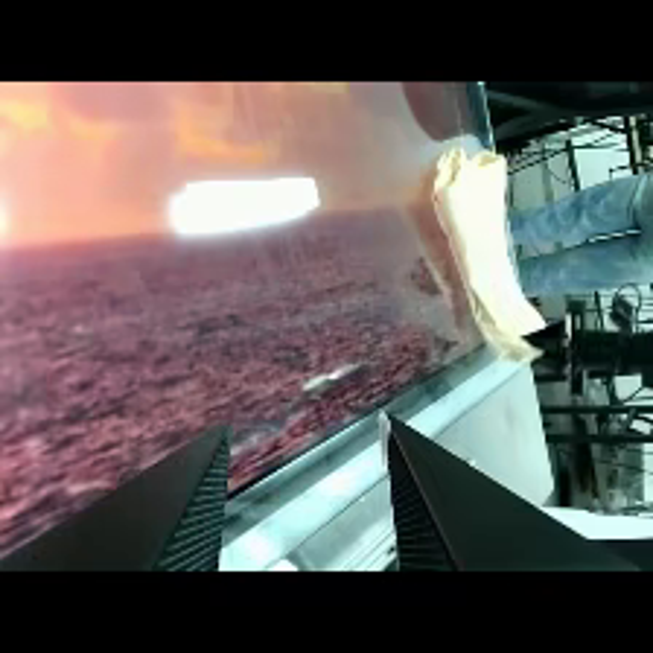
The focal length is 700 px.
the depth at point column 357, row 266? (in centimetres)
76.9 centimetres
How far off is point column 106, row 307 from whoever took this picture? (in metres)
0.485 metres
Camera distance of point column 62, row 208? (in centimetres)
46.4 centimetres
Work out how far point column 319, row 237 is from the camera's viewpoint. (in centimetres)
71.1 centimetres
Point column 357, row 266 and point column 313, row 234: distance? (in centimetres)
8.5 centimetres
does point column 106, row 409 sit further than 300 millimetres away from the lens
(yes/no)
yes
